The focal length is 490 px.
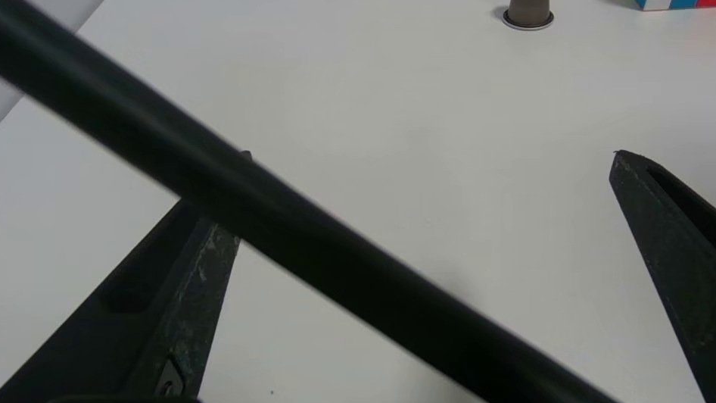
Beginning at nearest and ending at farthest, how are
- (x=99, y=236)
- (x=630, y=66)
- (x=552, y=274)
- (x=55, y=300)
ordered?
(x=552, y=274), (x=55, y=300), (x=99, y=236), (x=630, y=66)

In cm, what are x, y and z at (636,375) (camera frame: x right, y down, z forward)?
(9.8, 6.1, 16.6)

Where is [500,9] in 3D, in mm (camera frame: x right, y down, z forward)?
(107, -144, 352)

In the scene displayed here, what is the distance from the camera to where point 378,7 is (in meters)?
0.374

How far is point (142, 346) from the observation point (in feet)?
0.233

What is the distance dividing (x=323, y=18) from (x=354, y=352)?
270mm

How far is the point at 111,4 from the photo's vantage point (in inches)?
16.96

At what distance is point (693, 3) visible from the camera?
1.048 ft

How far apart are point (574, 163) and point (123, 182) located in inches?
9.30

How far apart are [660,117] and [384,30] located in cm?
19.1

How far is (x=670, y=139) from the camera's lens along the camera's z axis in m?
0.240

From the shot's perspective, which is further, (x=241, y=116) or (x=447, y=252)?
(x=241, y=116)

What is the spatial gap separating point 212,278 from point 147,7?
1.309 ft

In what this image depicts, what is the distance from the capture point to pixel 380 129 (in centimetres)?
27.3

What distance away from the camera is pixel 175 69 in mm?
344

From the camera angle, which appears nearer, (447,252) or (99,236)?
(447,252)

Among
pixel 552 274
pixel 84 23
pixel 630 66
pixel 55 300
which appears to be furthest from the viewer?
pixel 84 23

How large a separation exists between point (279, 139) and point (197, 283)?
195 millimetres

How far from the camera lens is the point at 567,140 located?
249 millimetres

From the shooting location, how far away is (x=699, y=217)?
0.301 feet

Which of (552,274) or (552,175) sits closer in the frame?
(552,274)

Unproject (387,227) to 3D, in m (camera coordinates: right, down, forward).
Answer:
(0.014, 0.012, 0.225)

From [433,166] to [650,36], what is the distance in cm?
18.9
